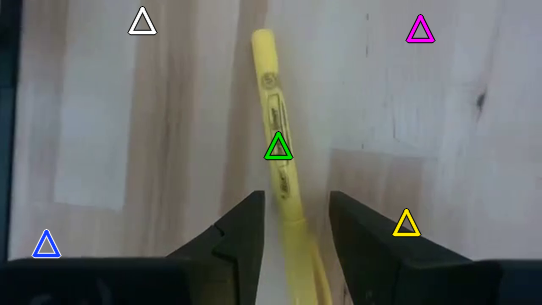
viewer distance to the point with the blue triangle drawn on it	13 centimeters.
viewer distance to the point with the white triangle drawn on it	12 centimeters.
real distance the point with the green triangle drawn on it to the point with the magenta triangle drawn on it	8 centimeters.
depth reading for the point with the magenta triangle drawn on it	11 centimeters.
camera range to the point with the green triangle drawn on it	11 centimeters.
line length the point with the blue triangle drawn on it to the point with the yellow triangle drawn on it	16 centimeters.
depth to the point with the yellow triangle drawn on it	11 centimeters.
